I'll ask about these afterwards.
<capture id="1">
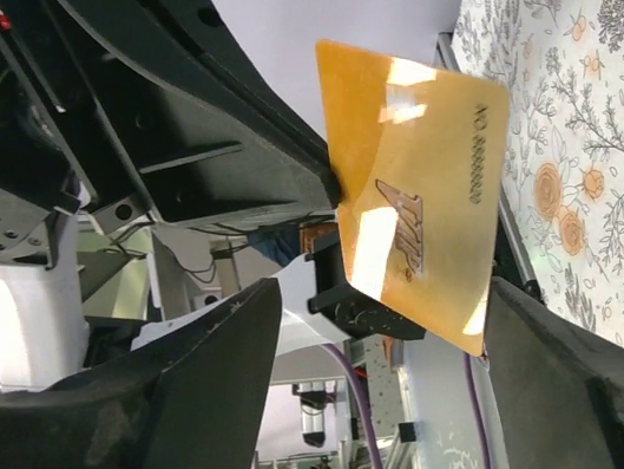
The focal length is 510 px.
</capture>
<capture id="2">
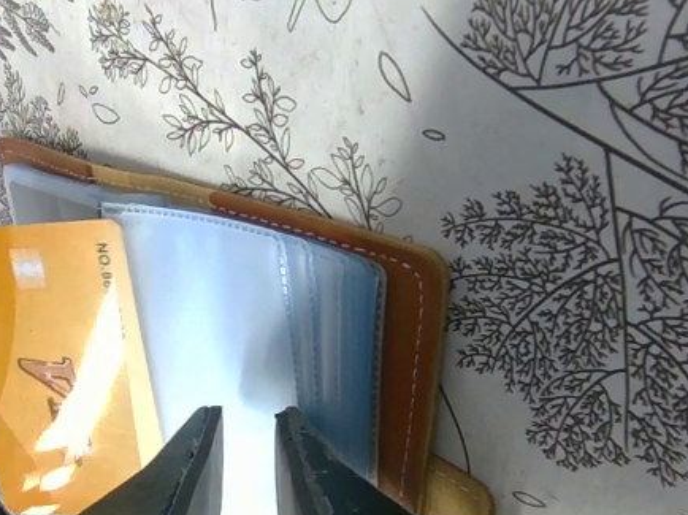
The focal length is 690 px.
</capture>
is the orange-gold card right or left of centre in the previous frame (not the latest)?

right

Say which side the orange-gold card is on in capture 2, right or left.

left

